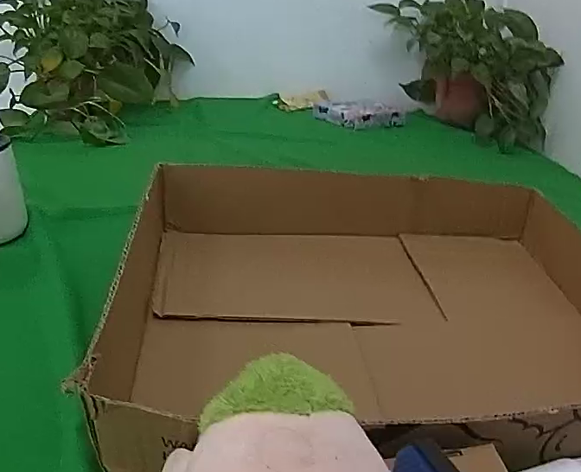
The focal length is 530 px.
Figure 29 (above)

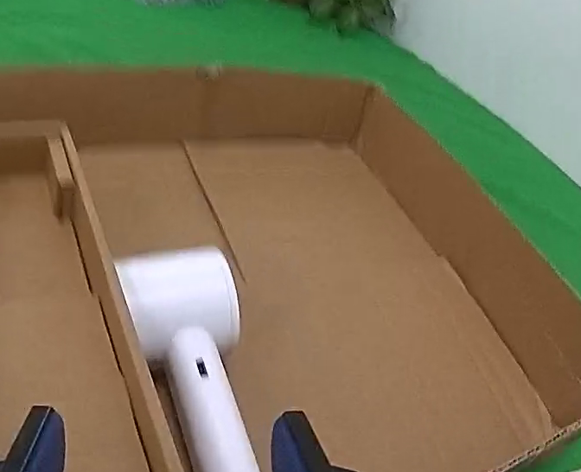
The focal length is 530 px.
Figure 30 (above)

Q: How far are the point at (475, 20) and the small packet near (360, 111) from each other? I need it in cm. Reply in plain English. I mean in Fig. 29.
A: As the crow flies, the point at (475, 20) to the small packet near (360, 111) is 36.3 centimetres.
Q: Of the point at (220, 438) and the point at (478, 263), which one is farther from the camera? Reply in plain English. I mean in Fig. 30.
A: Between the point at (478, 263) and the point at (220, 438), the greater distance from the camera belongs to the point at (478, 263).
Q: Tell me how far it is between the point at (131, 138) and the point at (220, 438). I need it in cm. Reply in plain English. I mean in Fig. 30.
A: The 3D distance between the point at (131, 138) and the point at (220, 438) comes to 28.6 centimetres.
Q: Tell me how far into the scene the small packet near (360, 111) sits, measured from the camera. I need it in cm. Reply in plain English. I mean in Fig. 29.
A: Judging by eye, the small packet near (360, 111) is 119.1 centimetres from the camera.
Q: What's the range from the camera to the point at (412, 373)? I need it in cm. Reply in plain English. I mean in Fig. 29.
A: Measured from the camera, the point at (412, 373) is 38.0 centimetres away.
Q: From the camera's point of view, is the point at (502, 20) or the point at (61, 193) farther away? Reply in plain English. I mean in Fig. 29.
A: Looking at the point at (61, 193) and the point at (502, 20), the one further back is the point at (502, 20).
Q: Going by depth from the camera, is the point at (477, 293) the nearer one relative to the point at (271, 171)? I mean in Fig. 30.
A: Yes.
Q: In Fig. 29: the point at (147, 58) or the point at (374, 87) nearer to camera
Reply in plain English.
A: Comparing the point at (147, 58) and the point at (374, 87), the smaller distance from the camera belongs to the point at (147, 58).
